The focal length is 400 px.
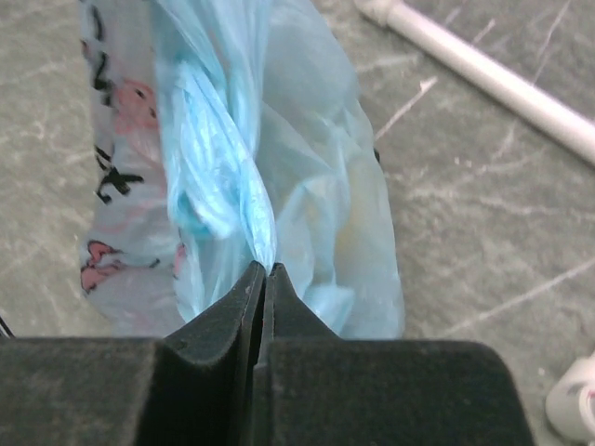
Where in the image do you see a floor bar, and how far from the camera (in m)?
(522,97), 0.366 m

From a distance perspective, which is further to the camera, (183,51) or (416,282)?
(416,282)

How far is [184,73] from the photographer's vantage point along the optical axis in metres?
0.162

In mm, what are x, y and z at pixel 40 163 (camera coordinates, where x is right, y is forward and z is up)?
(-243, 369, 57)

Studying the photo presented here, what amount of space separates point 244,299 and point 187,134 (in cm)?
8.1

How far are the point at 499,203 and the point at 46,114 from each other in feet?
1.432

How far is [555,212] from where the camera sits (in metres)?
0.341

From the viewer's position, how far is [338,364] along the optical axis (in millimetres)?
32

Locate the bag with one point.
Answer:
(253, 150)

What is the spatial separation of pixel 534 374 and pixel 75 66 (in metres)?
0.507

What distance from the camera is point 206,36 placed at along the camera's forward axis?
0.522ft

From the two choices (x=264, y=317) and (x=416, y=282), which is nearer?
(x=264, y=317)

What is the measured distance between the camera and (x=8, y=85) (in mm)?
413

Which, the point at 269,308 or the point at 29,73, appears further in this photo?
the point at 29,73

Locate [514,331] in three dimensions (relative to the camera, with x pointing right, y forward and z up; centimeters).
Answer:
(15.9, 30.0, -7.9)

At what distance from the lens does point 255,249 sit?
14.0cm

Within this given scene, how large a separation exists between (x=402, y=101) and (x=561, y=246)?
18.7 centimetres

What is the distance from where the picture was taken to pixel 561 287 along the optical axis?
0.314 meters

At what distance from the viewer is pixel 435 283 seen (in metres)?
0.316
